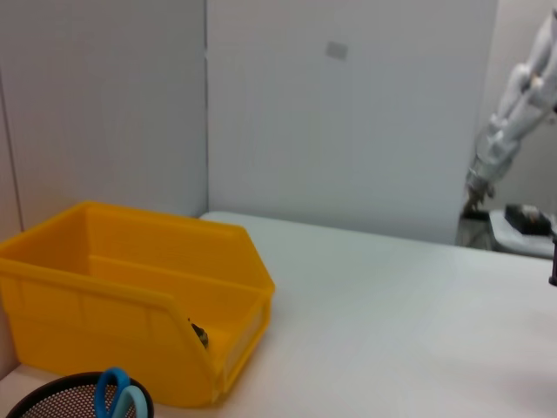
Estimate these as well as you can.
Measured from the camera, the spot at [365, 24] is 758 mm away.
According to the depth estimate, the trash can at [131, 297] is 409 mm from the camera.
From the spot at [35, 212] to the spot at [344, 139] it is 475 mm.
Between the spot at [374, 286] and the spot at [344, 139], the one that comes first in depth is the spot at [374, 286].
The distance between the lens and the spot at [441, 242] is 838 mm.
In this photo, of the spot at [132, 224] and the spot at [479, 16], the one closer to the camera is the spot at [132, 224].
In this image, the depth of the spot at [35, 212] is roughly 506 mm.
